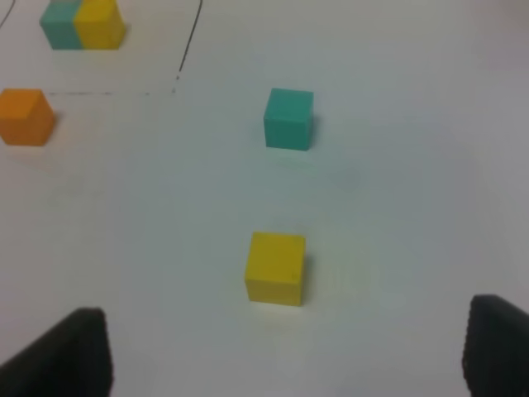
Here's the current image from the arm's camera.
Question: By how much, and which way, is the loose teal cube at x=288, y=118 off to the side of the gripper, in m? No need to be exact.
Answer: 0.02 m to the right

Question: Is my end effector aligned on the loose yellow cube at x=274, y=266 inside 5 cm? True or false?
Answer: false

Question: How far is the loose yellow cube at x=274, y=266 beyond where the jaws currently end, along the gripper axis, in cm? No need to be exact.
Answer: 18 cm

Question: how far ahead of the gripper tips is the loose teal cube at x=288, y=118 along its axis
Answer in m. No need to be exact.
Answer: 0.30 m

